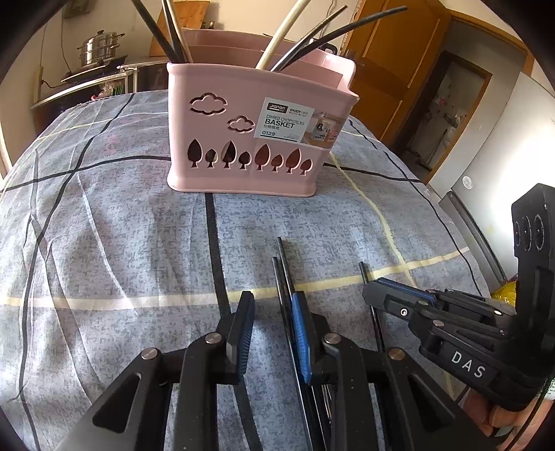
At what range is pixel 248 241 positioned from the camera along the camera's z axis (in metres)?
0.154

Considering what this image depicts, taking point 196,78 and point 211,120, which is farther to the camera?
point 211,120

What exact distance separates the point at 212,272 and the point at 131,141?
204 millimetres

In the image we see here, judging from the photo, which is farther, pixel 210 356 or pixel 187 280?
pixel 187 280

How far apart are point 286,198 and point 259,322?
118 mm

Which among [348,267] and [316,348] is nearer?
[316,348]

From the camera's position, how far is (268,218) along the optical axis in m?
0.174

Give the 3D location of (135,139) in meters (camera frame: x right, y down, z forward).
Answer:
(-0.172, -0.128, 0.198)

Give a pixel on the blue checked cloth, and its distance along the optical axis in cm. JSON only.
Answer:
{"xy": [104, 226], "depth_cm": 12.6}

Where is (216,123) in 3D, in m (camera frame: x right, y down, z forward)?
(-0.042, -0.087, 0.134)

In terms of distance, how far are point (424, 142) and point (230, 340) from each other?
393.5cm

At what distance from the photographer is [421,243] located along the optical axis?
0.213m

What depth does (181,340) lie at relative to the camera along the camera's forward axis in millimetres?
102

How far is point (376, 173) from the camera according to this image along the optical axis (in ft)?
0.950

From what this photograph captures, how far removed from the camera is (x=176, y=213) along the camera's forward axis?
0.153 metres

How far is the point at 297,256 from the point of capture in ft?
0.522

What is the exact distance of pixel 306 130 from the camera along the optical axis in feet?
0.497

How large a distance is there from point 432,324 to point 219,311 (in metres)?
0.120
